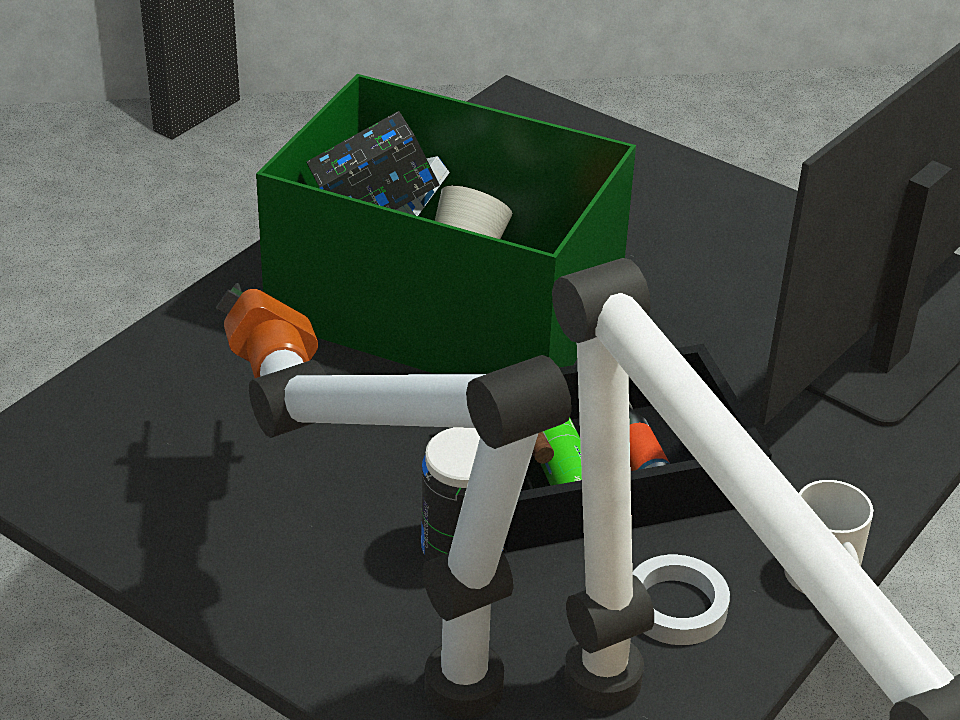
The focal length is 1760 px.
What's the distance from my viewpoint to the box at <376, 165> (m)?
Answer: 2.11
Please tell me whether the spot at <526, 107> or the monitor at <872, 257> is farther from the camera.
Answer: spot at <526, 107>
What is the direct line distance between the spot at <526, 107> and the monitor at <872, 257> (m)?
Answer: 0.77
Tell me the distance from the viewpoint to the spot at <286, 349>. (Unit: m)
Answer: 1.78
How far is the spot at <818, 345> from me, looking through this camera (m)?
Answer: 1.99
